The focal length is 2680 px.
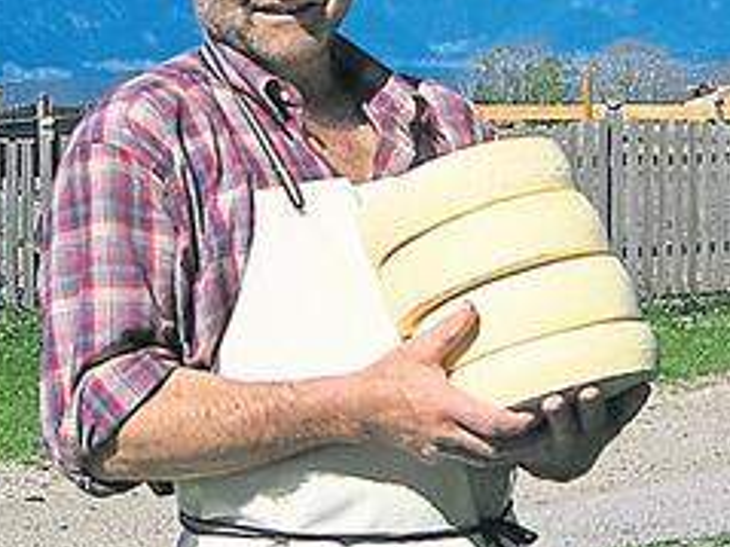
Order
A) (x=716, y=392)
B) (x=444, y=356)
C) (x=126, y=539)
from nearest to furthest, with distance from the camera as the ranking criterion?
(x=444, y=356)
(x=126, y=539)
(x=716, y=392)

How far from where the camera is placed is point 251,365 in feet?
10.0

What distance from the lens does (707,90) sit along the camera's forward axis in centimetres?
4755

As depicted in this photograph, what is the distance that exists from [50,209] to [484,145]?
512mm

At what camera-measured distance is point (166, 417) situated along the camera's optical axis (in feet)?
9.67

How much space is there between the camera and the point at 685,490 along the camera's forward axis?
1269cm

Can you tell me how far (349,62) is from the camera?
10.7ft

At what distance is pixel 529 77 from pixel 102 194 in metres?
42.3

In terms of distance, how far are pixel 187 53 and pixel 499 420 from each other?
68cm

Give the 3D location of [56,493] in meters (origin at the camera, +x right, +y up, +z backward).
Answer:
(-1.52, -1.08, -13.17)

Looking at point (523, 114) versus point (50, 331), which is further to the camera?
point (523, 114)

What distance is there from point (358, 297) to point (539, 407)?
0.91 feet

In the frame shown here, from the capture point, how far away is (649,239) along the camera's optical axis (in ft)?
65.4

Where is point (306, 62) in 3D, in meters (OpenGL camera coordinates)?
(-0.07, 0.25, -3.17)

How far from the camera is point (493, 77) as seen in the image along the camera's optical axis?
48.8 metres

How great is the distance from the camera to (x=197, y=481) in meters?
3.10

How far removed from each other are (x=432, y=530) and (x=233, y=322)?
0.33 m

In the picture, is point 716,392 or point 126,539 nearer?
point 126,539

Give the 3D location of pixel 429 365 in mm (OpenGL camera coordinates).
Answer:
(69, -98, -2874)

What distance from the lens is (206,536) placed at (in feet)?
10.2

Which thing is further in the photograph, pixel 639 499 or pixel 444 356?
pixel 639 499

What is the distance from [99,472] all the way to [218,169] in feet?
1.22

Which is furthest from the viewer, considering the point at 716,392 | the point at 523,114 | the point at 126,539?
the point at 523,114
